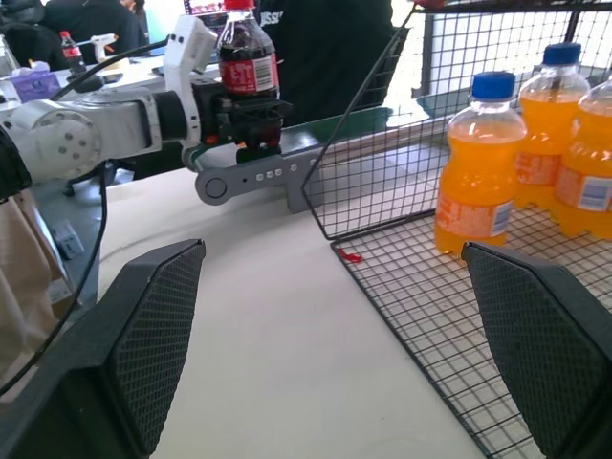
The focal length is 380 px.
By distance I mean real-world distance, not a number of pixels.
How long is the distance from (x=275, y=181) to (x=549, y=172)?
0.28 metres

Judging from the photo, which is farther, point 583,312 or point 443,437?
point 443,437

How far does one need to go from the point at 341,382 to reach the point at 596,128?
0.29m

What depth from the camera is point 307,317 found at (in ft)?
1.00

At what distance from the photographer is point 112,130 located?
0.33m

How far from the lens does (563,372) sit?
0.211 ft

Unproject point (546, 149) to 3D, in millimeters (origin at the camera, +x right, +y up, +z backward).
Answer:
(235, 76, -360)

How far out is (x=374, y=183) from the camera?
0.48 meters

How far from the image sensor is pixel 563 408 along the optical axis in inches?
2.53

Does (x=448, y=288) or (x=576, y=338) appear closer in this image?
(x=576, y=338)

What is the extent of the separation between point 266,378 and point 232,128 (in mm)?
252

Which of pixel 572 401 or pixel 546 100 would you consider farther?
pixel 546 100

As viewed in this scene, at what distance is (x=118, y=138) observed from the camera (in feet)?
1.11

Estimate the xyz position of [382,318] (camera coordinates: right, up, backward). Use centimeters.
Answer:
(6.3, -7.0, -29.3)

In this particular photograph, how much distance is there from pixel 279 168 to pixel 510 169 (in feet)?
0.72

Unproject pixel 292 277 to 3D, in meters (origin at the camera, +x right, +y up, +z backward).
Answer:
(-0.009, -0.045, -0.348)

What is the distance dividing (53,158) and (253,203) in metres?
0.23

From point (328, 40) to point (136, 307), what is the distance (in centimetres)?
92.6

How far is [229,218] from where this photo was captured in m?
0.45

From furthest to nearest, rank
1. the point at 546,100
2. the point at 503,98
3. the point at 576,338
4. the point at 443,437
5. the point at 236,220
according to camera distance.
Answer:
the point at 236,220 → the point at 546,100 → the point at 503,98 → the point at 443,437 → the point at 576,338

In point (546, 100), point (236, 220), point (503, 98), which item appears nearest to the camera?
point (503, 98)

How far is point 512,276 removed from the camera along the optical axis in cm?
8.0

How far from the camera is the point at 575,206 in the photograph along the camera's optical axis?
339 millimetres
